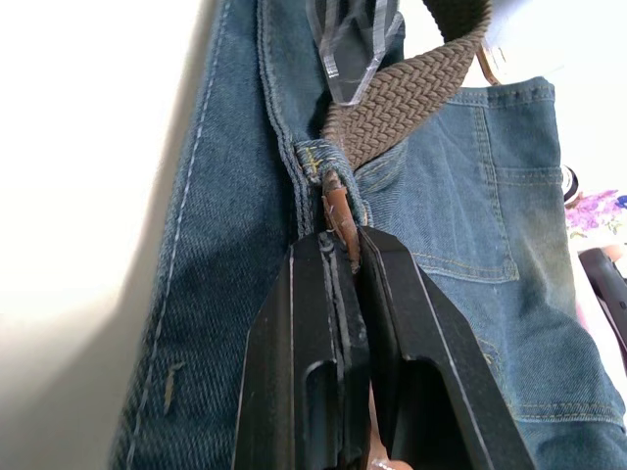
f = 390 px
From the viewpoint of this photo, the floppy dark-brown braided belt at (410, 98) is 12.9 cm away.
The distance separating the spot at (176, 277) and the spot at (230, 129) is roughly 4.7 cm.
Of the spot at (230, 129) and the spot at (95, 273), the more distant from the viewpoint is the spot at (230, 129).
